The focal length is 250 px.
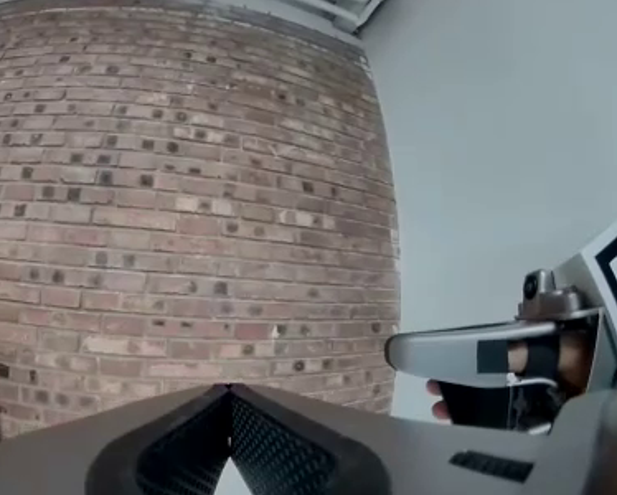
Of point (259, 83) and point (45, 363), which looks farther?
point (259, 83)

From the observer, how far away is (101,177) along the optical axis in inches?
20.06

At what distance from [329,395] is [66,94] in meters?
1.305

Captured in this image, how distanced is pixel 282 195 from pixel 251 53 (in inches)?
24.46

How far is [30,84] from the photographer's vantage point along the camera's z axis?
402 millimetres

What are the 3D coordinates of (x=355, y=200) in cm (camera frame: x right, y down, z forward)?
(17.6, -17.3, 95.2)

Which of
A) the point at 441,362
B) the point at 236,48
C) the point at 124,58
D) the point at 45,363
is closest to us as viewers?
the point at 441,362

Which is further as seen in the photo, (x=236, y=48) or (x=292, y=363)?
(x=236, y=48)

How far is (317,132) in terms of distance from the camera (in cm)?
92.3

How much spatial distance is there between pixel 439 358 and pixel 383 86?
1.364 meters

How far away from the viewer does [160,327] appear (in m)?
0.536

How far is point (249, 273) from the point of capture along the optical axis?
691 millimetres

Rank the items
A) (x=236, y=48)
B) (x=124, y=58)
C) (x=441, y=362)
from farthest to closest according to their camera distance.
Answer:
(x=236, y=48)
(x=124, y=58)
(x=441, y=362)

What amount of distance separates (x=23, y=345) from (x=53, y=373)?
0.112 m

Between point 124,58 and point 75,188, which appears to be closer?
point 75,188

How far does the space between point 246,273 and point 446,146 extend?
2.861 ft

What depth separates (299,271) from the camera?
0.777 meters

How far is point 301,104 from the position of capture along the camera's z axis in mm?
914

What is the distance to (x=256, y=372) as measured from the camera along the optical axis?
65.4cm

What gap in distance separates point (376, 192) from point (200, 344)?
0.851 m

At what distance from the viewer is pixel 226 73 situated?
77.6 cm

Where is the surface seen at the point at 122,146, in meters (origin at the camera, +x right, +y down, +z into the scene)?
(-0.502, -0.308, 0.552)

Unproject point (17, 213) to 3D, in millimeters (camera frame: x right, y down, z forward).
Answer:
(-741, -115, 365)
